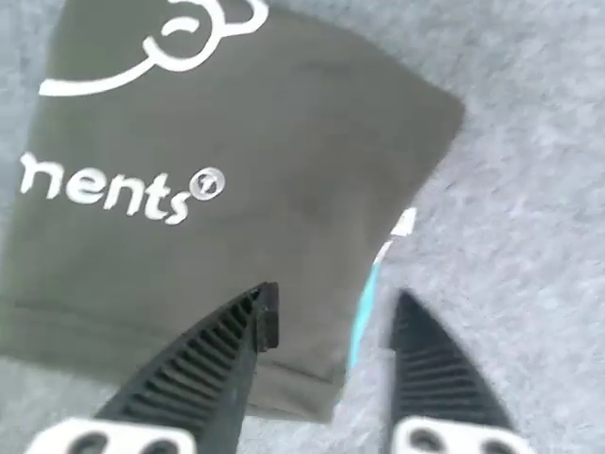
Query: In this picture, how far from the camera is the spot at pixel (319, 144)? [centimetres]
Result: 17.1 centimetres
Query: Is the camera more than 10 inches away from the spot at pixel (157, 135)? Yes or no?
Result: No
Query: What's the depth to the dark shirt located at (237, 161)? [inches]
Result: 6.8 inches
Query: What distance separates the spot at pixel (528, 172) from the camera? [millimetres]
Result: 246 millimetres
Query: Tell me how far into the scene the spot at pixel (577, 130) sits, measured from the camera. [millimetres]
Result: 247 millimetres
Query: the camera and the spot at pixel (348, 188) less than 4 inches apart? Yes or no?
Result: No
